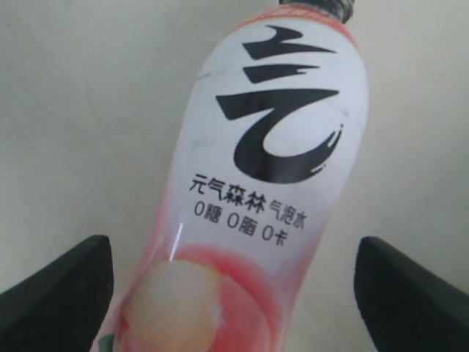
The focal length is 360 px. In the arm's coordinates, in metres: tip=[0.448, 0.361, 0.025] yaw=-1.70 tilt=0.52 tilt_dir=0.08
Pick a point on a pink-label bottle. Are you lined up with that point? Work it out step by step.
Pink-label bottle: at (271, 184)
Spot straight below the gripper: (237, 262)
Error right in the image ≈ 0.011 m
Error up in the image ≈ 0.025 m
Image right, in the arm's axes = (cos(yaw), sin(yaw)) = (cos(-1.70), sin(-1.70)) = (-0.129, -0.992)
Image up, in the arm's axes = (-sin(yaw), cos(yaw)) = (0.992, -0.129)
Move = error right × image right + error up × image up = 0.011 × (-0.129, -0.992) + 0.025 × (0.992, -0.129) = (0.023, -0.014) m
Goal = tip + move = (0.448, 0.361) + (0.023, -0.014) = (0.471, 0.347) m
Distance to move = √(0.023² + (-0.014)²) = 0.027 m
Lined up (within 0.02 m)? 0.027 ≥ 0.02, so no
